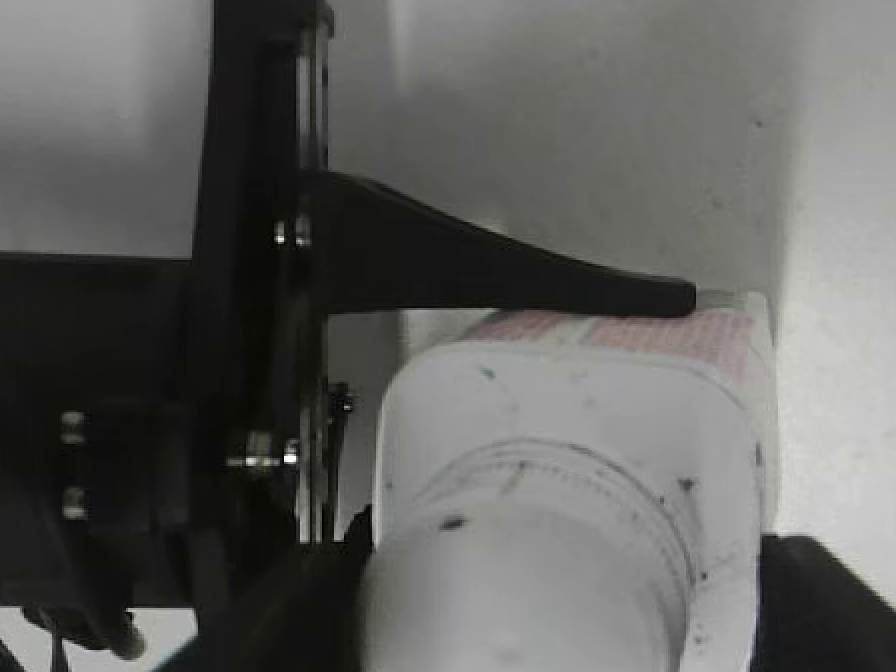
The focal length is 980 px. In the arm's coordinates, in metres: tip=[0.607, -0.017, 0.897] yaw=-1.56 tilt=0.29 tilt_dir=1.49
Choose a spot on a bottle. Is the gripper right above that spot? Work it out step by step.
Bottle: at (577, 481)
Going straight down, the gripper lands at: (551, 611)
Error right in the image ≈ 0.002 m
Error up in the image ≈ 0.018 m
Image right, in the arm's axes = (cos(yaw), sin(yaw)) = (cos(-1.56), sin(-1.56)) = (0.011, -1.000)
Image up, in the arm's axes = (-sin(yaw), cos(yaw)) = (1.000, 0.011)
Move = error right × image right + error up × image up = 0.002 × (0.011, -1.000) + 0.018 × (1.000, 0.011) = (0.018, -0.002) m
Goal = tip + move = (0.607, -0.017) + (0.018, -0.002) = (0.625, -0.019) m
Length of the move = √(0.018² + (-0.002)²) = 0.018 m
Lined up (within 0.02 m)? 0.018 < 0.02, so yes
